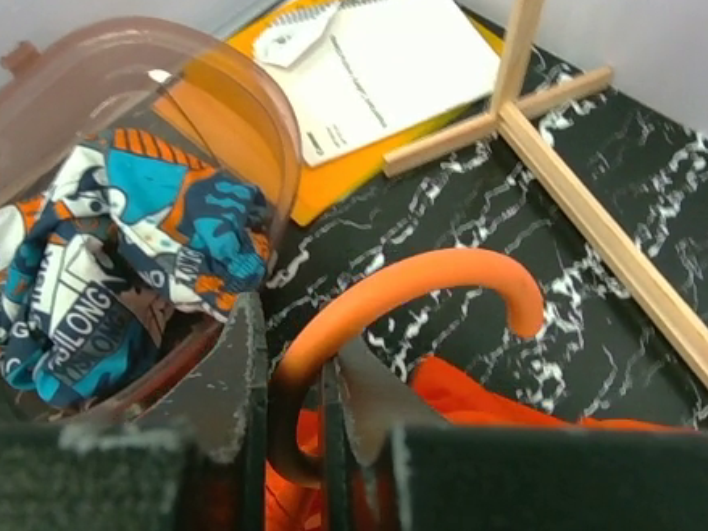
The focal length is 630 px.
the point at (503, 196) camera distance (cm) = 64.4
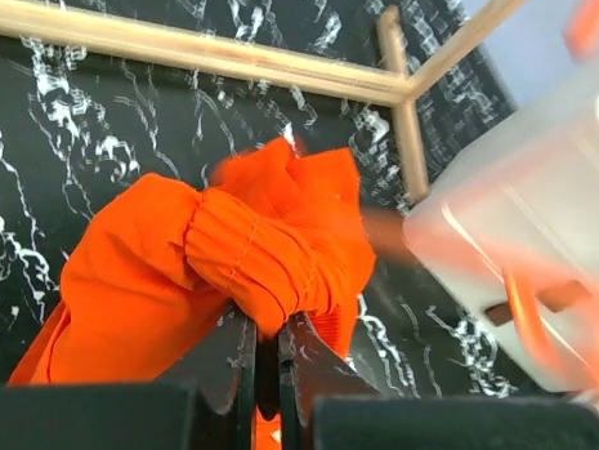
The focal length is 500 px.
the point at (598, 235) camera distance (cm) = 42.1
